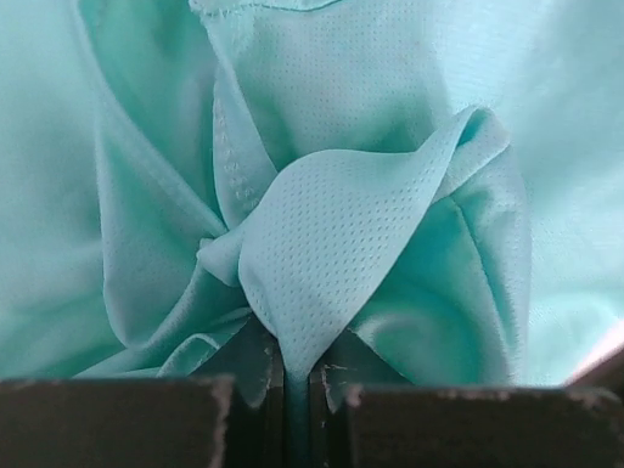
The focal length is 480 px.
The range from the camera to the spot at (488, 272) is 13.4cm.
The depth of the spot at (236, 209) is 14.0cm.
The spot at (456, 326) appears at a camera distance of 13.4cm.
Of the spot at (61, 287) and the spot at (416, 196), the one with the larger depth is the spot at (61, 287).
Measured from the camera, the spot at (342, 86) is 14.6cm away.
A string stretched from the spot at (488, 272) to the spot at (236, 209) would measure 7.4cm.
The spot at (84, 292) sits 15.0cm from the camera.
